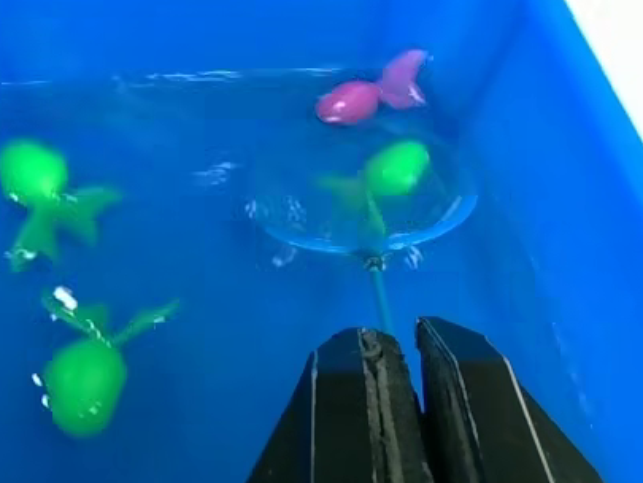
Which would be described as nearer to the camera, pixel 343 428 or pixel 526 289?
pixel 343 428

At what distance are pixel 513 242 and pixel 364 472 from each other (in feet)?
0.497

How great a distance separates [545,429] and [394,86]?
0.579ft

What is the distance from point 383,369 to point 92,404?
0.308ft

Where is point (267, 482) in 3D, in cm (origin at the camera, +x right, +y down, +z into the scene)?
(-0.5, 2.4, 6.1)

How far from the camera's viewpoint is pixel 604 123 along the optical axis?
0.160m

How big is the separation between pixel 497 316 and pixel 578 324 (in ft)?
0.081

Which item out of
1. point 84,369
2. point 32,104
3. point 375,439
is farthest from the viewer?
point 32,104

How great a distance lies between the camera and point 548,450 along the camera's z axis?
6.1 cm

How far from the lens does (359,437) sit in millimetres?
62

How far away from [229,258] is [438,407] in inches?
4.81

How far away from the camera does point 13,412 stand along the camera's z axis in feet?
0.507

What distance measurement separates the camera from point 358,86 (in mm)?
217

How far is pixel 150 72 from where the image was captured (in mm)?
209

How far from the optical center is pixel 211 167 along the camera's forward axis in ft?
0.661

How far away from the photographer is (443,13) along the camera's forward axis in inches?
8.15

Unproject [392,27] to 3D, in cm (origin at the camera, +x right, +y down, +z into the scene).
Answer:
(2.4, -7.1, 21.3)

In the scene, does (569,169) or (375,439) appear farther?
(569,169)

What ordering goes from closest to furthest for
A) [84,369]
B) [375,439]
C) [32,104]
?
[375,439] < [84,369] < [32,104]

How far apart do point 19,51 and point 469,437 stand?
0.186 meters

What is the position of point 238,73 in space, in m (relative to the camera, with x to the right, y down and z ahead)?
(-0.028, -0.056, 0.217)

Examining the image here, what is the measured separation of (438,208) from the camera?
0.186 m

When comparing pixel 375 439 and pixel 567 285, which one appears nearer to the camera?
pixel 375 439
